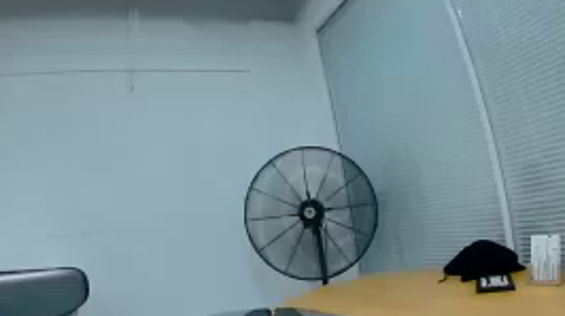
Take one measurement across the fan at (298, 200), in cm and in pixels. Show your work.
True size ≈ 80.8 cm
Edge pixels: (264, 166), (357, 259)
Apparent size = sqrt((357 - 264)^2 + (259 - 166)^2) = 132 px
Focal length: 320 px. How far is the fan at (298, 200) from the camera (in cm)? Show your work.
Distance = focal length * true size / apparent size = 320 * 80.8 / 132 = 195.9 cm
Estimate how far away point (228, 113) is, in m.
2.15
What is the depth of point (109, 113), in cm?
186.9
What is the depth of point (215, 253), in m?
1.89
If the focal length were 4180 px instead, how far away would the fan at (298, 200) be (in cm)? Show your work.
Distance = focal length * true size / apparent size = 4180 * 80.8 / 132 = 2558.7 cm
